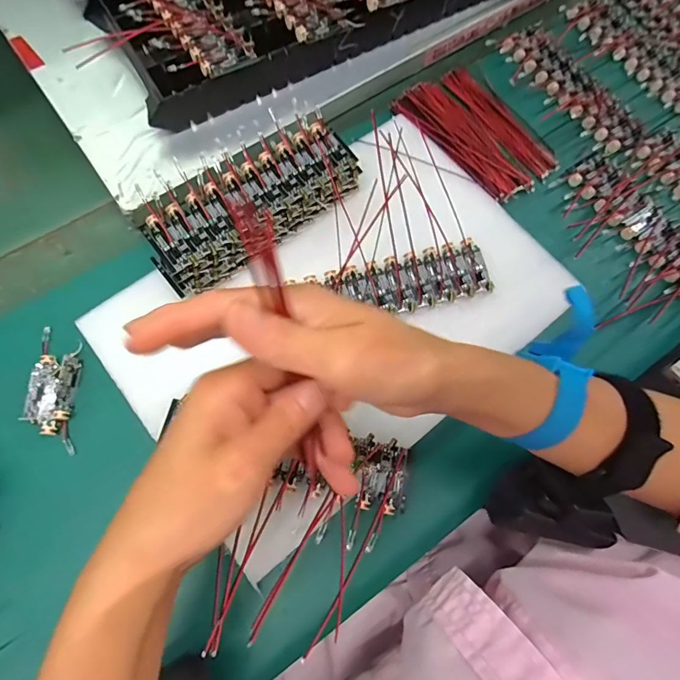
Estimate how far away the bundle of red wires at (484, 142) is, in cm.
37.8
